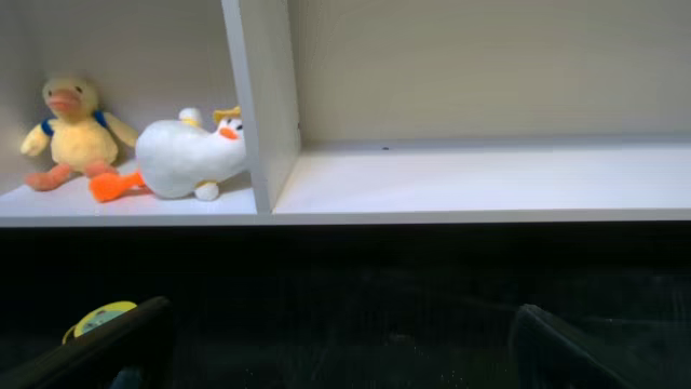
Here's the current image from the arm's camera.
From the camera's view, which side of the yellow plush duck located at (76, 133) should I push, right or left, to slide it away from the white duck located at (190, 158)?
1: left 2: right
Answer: 2
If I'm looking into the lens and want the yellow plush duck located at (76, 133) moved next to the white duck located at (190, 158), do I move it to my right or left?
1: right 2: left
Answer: 2
